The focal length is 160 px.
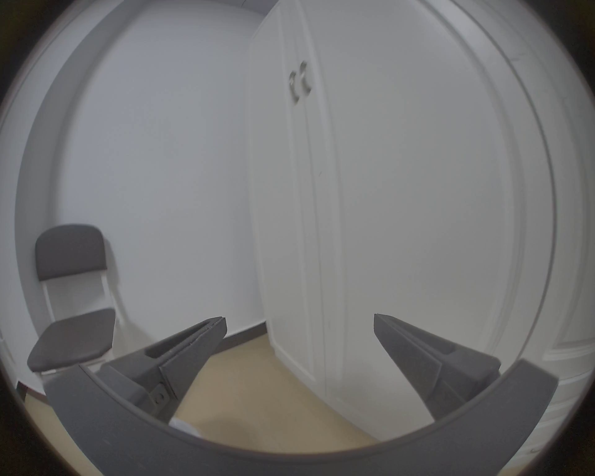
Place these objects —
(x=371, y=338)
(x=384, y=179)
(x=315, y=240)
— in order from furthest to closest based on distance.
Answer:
(x=315, y=240) → (x=371, y=338) → (x=384, y=179)

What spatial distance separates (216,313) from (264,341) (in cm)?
35.5

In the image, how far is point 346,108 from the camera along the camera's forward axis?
9.46 inches

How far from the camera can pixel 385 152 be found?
208mm

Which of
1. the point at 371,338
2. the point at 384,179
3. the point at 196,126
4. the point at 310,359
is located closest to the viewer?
the point at 384,179

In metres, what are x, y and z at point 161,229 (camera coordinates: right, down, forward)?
(-0.630, -0.044, 0.603)

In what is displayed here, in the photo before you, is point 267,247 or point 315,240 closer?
point 315,240

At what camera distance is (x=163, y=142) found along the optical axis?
565mm

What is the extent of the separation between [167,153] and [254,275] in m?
0.80

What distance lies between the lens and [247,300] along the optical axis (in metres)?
0.88

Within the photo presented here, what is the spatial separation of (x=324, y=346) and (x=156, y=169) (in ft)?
3.21

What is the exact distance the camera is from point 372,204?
0.801 ft

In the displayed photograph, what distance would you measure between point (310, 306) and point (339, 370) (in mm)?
199

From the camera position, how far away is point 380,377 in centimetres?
25.2

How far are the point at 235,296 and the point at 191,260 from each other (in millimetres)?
308

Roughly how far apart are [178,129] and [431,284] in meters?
1.09

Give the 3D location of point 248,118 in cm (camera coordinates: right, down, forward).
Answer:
(-21.3, -51.8, 57.6)

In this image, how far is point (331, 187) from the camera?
0.30 metres

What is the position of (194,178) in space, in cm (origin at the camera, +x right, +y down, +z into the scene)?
(-51.3, -30.0, 68.4)

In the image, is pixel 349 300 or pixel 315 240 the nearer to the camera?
pixel 349 300

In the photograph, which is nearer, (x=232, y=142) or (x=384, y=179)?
(x=384, y=179)

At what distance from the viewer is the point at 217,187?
761 mm

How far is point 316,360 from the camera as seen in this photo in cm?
42.3
